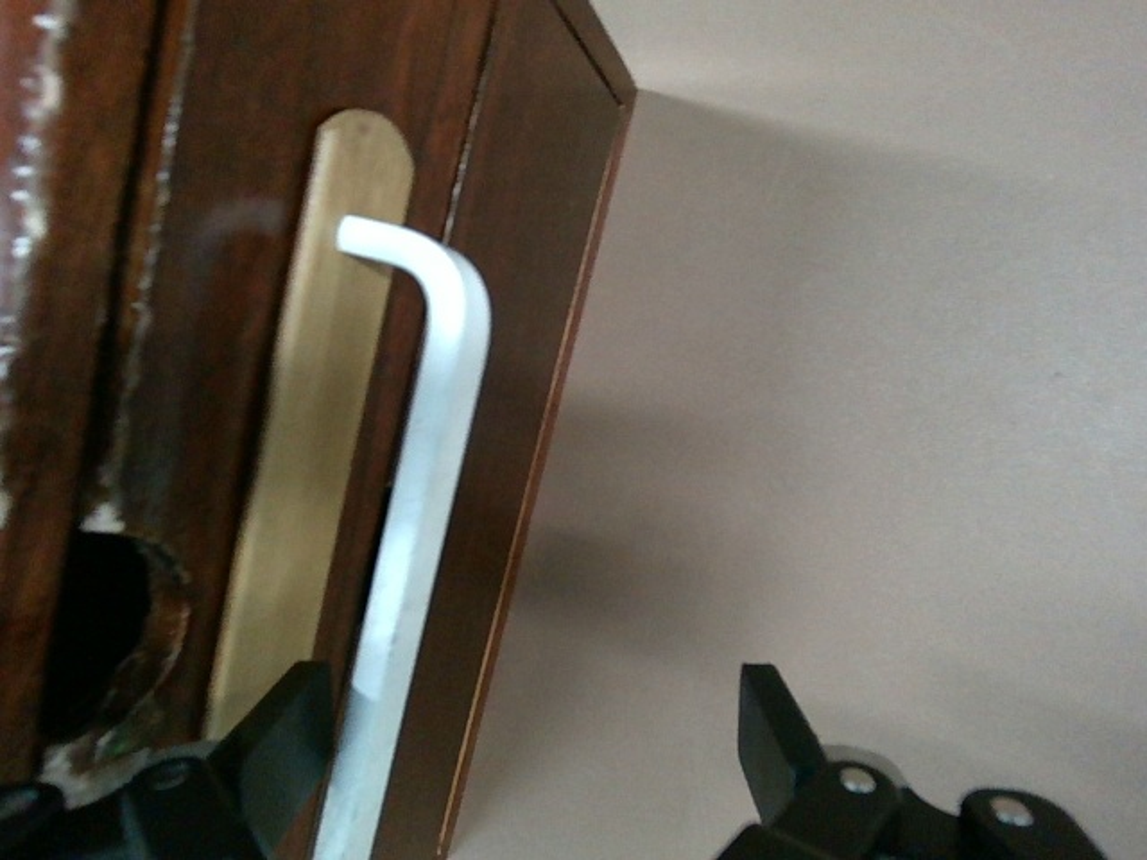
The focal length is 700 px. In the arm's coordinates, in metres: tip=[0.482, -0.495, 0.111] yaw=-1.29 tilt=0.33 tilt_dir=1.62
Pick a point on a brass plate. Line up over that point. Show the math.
Brass plate: at (305, 468)
Where the gripper would land: (650, 588)
Gap right in the image ≈ -0.040 m
Gap up in the image ≈ 0.056 m
Image right, in the arm's axes = (cos(yaw), sin(yaw)) = (cos(-1.29), sin(-1.29)) = (0.277, -0.961)
Image up, in the arm's axes = (-sin(yaw), cos(yaw)) = (0.961, 0.277)
Move = gap right · image right + gap up · image up = -0.040 · (0.277, -0.961) + 0.056 · (0.961, 0.277) = (0.043, 0.054) m
New position = tip + move = (0.482, -0.495) + (0.043, 0.054) = (0.525, -0.441) m
Length of the move = √(0.043² + 0.054²) = 0.069 m
Already lined up (within 0.02 m)? 0.069 ≥ 0.02, so no
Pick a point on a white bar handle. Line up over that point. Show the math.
White bar handle: at (423, 502)
Where the gripper would land: (650, 588)
Gap right in the image ≈ -0.008 m
Gap up in the image ≈ 0.050 m
Image right, in the arm's axes = (cos(yaw), sin(yaw)) = (cos(-1.29), sin(-1.29)) = (0.277, -0.961)
Image up, in the arm's axes = (-sin(yaw), cos(yaw)) = (0.961, 0.277)
Move = gap right · image right + gap up · image up = -0.008 · (0.277, -0.961) + 0.050 · (0.961, 0.277) = (0.046, 0.022) m
New position = tip + move = (0.482, -0.495) + (0.046, 0.022) = (0.528, -0.473) m
Length of the move = √(0.046² + 0.022²) = 0.051 m
Already lined up (within 0.02 m)? 0.051 ≥ 0.02, so no
